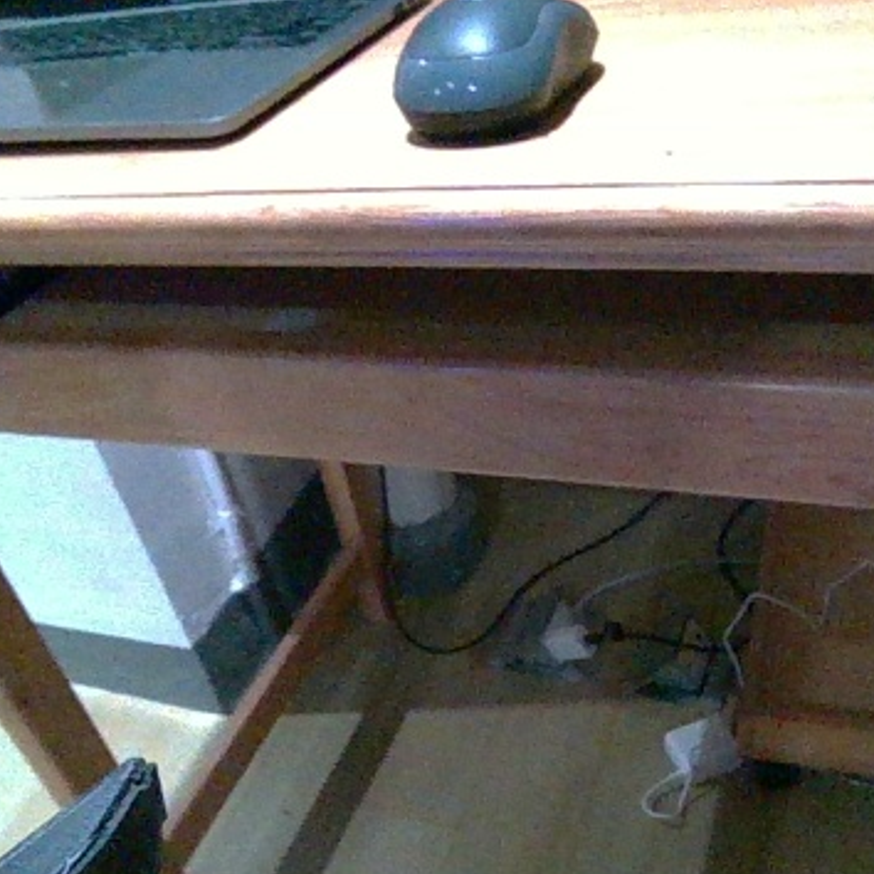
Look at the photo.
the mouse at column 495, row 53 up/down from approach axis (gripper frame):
6 centimeters up
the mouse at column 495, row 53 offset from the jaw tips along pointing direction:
26 centimeters
